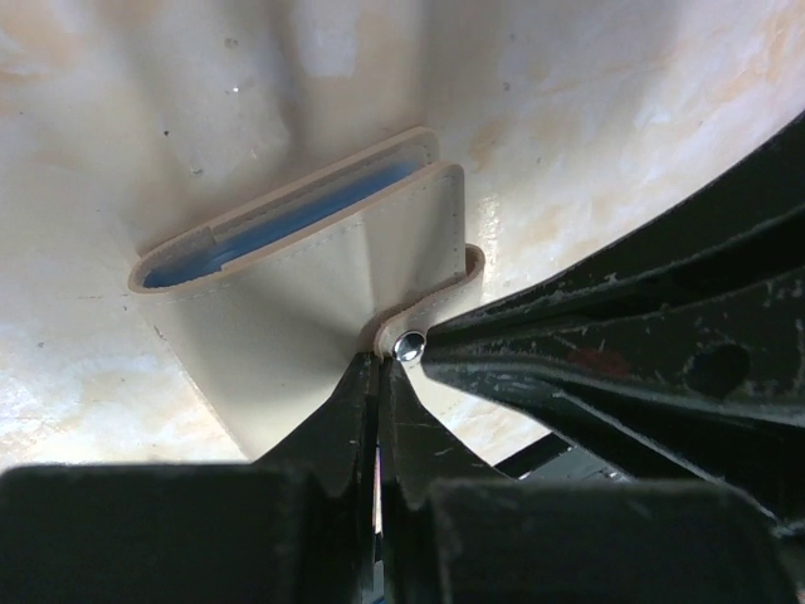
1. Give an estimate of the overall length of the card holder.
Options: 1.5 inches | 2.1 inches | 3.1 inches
3.1 inches
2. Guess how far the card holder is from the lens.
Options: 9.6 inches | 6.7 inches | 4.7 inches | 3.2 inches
4.7 inches
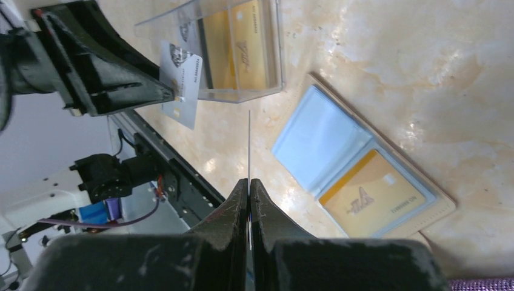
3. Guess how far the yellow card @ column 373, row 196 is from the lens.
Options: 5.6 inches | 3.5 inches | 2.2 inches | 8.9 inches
8.9 inches
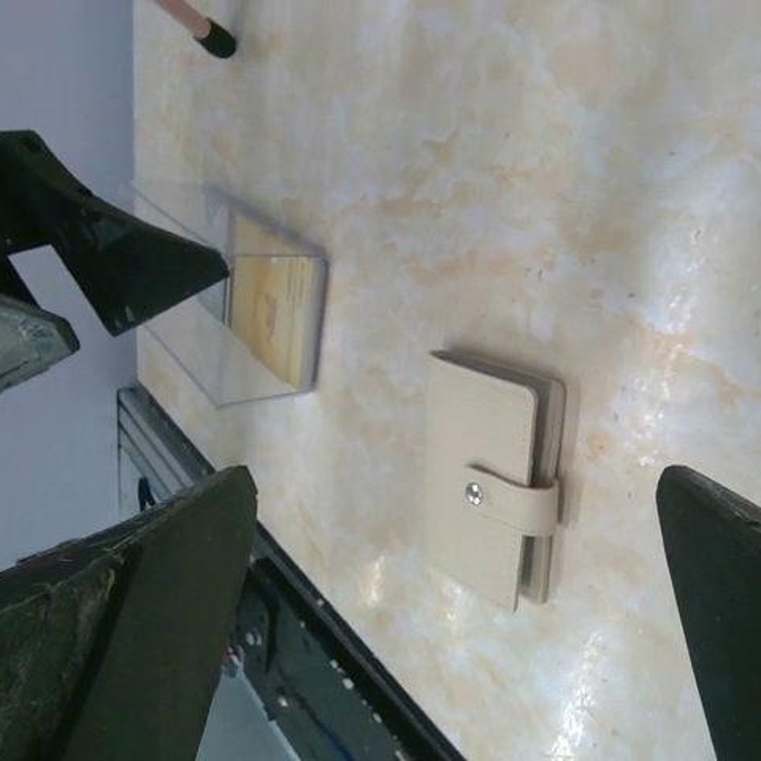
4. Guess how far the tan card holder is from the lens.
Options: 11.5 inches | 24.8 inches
11.5 inches
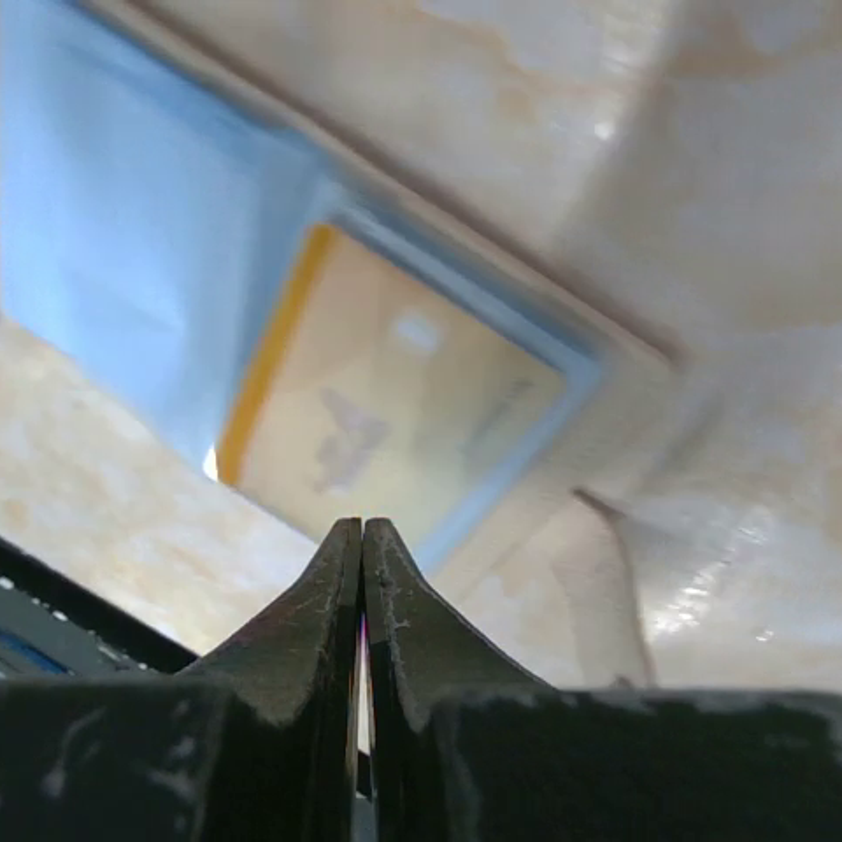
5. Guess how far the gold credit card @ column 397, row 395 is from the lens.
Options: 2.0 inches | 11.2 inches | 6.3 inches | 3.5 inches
6.3 inches
